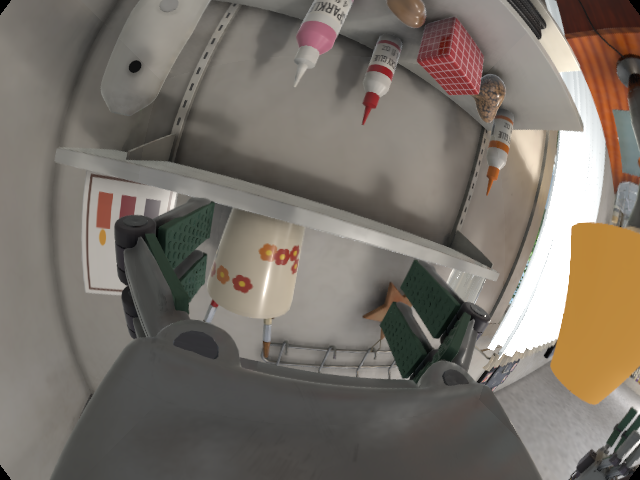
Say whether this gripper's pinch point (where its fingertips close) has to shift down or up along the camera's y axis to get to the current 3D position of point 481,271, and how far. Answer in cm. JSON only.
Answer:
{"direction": "down", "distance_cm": 3.2}

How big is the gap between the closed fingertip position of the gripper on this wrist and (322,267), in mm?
283

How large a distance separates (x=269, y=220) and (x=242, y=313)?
0.338 ft

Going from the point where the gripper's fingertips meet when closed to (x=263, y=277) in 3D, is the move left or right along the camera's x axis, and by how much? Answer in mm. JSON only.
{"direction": "left", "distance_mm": 50}

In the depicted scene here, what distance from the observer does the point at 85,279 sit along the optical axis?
19.4cm

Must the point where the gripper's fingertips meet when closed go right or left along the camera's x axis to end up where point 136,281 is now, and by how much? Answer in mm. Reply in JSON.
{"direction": "left", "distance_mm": 40}

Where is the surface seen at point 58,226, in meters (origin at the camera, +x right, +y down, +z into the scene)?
(-0.513, -0.026, 0.254)

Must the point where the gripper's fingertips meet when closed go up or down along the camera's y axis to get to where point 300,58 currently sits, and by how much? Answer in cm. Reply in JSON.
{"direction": "up", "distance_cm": 21.1}

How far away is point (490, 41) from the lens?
162mm

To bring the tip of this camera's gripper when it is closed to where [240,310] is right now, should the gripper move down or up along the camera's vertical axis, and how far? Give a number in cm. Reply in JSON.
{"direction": "down", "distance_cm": 5.6}

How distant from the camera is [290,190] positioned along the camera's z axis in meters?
0.357

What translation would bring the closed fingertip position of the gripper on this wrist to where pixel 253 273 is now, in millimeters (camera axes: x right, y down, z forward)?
(-60, 16, 102)

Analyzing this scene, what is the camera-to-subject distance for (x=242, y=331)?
1.344ft

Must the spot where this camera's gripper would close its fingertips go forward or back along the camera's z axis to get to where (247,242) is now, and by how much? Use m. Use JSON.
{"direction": "forward", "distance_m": 0.098}

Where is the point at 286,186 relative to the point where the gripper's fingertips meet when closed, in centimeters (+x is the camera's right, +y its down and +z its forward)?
(-4.4, -10.0, 22.6)

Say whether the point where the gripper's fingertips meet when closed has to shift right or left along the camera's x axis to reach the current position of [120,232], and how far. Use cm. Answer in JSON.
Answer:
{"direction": "left", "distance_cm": 5.5}

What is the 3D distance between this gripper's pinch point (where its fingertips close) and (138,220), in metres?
0.088

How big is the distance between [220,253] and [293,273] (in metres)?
0.085

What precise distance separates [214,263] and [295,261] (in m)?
0.094

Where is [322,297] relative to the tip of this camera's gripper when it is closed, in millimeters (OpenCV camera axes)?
(12, 88, 299)
